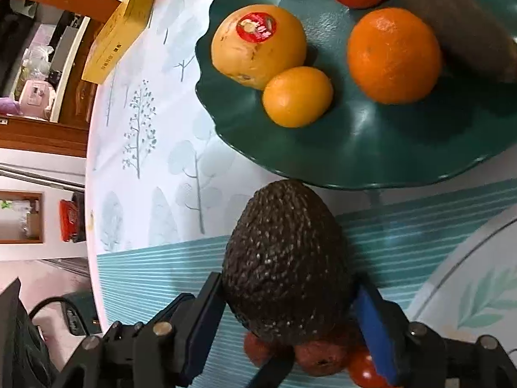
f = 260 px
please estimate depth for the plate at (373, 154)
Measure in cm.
It's 11.2 centimeters away.

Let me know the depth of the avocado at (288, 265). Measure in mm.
Roughly 92 millimeters from the viewpoint.

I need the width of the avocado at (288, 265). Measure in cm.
Somewhere near 5.2 centimeters.

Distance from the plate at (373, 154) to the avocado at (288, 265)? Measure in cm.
I get 6.3 centimeters.

